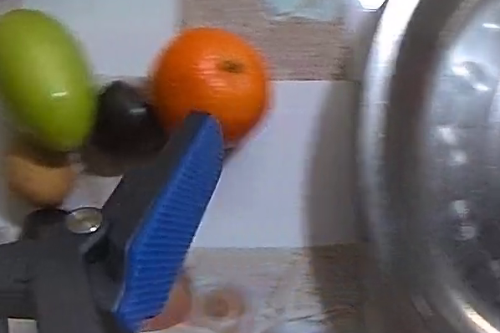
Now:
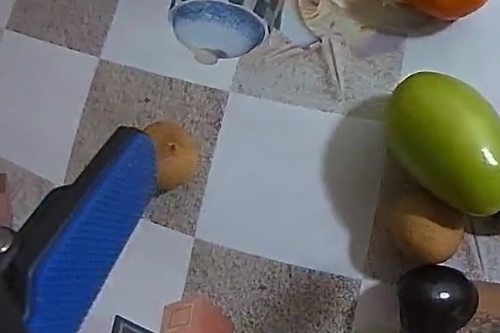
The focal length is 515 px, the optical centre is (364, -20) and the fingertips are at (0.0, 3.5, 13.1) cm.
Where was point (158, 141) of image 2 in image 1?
out of view
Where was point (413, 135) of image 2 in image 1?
out of view
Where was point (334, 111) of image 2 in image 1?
out of view
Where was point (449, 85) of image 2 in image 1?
[30, 21]
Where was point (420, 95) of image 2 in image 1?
[2, 34]
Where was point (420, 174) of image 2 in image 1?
[10, 113]
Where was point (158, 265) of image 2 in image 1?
out of view
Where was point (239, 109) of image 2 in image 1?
out of view
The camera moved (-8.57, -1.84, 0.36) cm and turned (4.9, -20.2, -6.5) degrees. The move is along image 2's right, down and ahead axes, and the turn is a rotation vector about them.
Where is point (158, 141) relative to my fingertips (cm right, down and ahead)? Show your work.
Match in image 1: out of view, so can't triangulate
Depth by eye ≈ 17.1 cm
Right of the camera ≈ -7.5 cm
Down from the camera ≈ 5.9 cm
Offset = (right, down, depth) − fingertips = (-7.5, 5.9, 17.1) − (0.0, 3.5, 13.1) = (-7.5, 2.4, 4.0) cm
Between the fingers? no
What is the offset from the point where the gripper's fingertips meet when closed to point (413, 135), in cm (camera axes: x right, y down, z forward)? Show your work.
Match in image 1: out of view, so can't triangulate
Depth by eye ≈ 16.0 cm
Right of the camera ≈ 1.6 cm
Down from the camera ≈ 5.0 cm
Offset = (right, down, depth) − fingertips = (1.6, 5.0, 16.0) − (0.0, 3.5, 13.1) = (1.6, 1.5, 2.9) cm
Between the fingers? no
